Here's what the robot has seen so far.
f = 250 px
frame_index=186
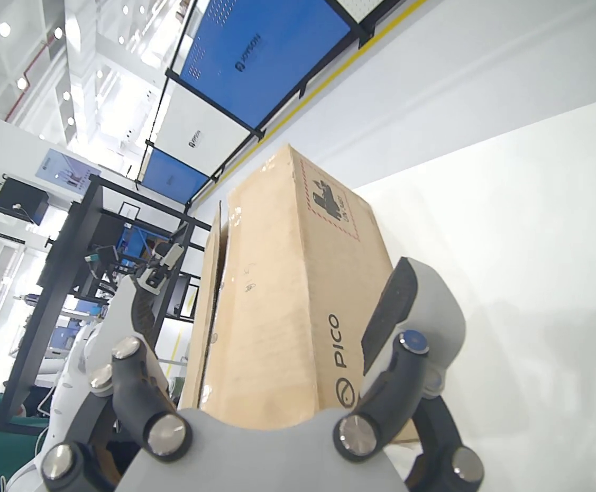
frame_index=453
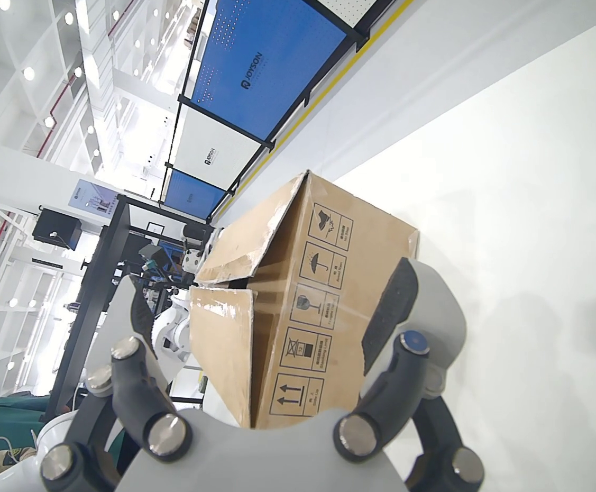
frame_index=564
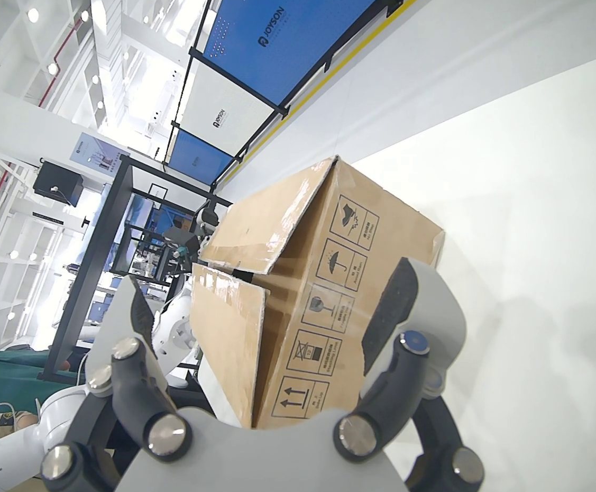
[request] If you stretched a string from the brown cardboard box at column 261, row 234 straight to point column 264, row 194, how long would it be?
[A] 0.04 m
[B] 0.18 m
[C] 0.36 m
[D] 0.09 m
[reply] D
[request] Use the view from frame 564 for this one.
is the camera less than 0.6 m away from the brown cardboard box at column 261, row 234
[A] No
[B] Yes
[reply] B
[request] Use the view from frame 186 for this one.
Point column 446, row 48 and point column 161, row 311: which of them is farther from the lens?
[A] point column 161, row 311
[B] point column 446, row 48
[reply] B
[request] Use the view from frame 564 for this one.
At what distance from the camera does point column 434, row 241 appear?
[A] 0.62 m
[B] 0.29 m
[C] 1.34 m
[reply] B
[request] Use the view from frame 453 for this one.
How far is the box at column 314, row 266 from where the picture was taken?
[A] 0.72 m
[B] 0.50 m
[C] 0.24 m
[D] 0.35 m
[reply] C
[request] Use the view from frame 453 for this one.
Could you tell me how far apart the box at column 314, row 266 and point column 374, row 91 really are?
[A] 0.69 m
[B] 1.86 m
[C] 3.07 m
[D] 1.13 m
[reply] B
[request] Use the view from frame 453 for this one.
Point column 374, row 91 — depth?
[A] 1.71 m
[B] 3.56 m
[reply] A
